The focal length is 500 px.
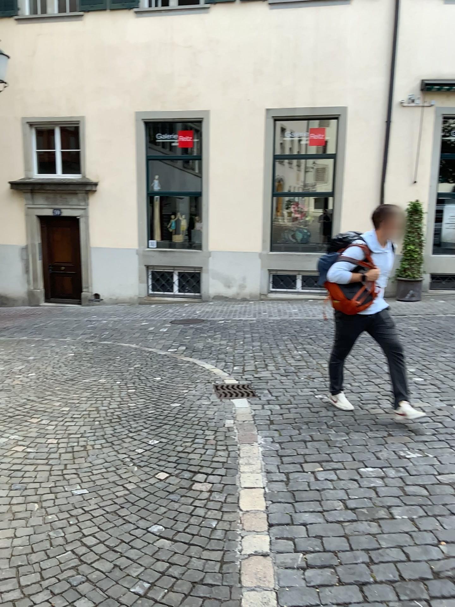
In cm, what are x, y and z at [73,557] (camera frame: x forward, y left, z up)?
(229, 71, -116)

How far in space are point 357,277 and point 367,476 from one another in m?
1.53

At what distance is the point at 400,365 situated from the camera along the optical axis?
406 centimetres

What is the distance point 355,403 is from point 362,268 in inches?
48.6

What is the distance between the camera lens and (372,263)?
396 cm

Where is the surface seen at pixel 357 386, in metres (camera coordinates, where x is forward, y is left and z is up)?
(4.82, -1.24, -0.81)

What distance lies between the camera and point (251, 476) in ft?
10.2

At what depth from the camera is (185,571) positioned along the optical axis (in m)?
2.21

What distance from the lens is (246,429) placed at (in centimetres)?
392

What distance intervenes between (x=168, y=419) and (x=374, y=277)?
79.7 inches

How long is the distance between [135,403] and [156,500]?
5.82 ft

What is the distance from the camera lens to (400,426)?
12.6 ft

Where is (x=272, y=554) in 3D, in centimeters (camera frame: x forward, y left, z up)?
(231, -20, -116)

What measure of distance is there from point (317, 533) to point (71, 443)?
192 cm

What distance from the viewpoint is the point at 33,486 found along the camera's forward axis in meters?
2.95

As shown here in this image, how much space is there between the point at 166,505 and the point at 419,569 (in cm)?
131

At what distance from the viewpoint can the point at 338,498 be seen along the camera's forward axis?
2811 millimetres

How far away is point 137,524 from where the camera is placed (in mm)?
2568
